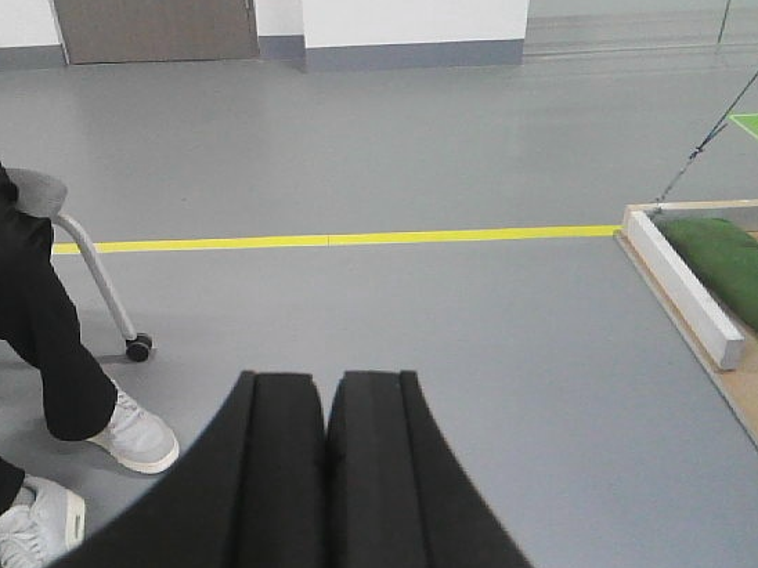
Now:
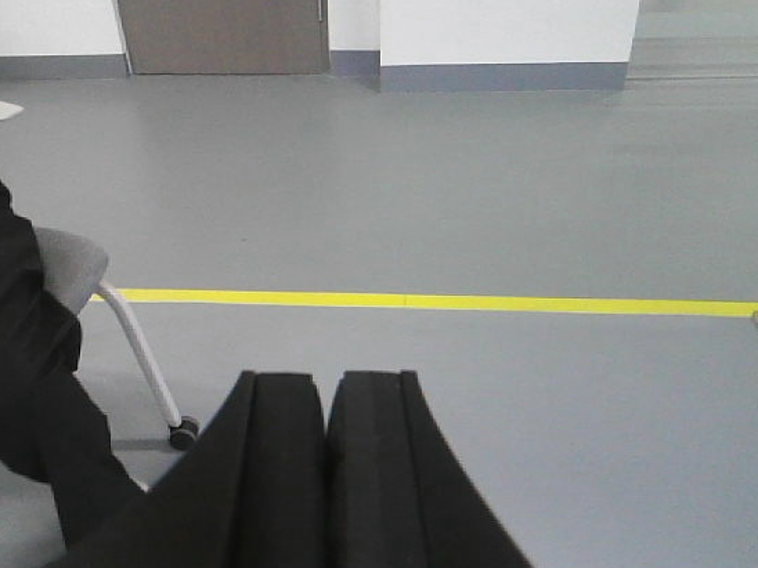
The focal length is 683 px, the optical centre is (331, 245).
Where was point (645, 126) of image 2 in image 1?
[538, 93]
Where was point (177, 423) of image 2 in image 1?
[133, 337]
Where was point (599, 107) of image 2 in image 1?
[500, 79]
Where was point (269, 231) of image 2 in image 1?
[206, 191]
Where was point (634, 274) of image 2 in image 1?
[520, 208]
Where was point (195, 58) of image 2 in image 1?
[130, 48]
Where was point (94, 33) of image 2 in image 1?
[31, 27]
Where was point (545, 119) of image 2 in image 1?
[452, 91]
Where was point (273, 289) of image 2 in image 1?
[212, 236]
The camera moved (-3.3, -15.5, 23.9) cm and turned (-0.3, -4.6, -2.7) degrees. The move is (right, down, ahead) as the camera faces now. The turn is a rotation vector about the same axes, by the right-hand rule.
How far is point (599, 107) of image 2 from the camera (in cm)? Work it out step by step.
Match in image 1: (500, 79)
Lens distortion: small
With the camera's turn undone = (500, 79) rotated by (0.3, 4.6, 2.7) degrees = (568, 81)
Disparity in x = 568 - 599 = -31 px
Pixels from centre = 568 - 331 = 237 px
Depth = (focal length * move right - pixels from centre * move ahead) / disparity = (683 * (-3.3) - 237 * 23.9) / (-31) = (-2253.9 - 5664.3) / (-31) = -7918.2 / (-31) = 255.4 cm
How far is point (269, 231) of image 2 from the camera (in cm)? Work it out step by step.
Match in image 1: (206, 191)
Lens distortion: small
With the camera's turn undone = (206, 191) rotated by (0.3, 4.6, 2.7) degrees = (265, 184)
Disparity in y = 184 - 231 = -47 px
Pixels from centre = 184 - 245 = -61 px
Depth = (focal length * move down - pixels from centre * move ahead) / disparity = (683 * (-15.5) - (-61) * 23.9) / (-47) = (-10586.5 - (-1457.9)) / (-47) = -9128.6 / (-47) = 194.2 cm
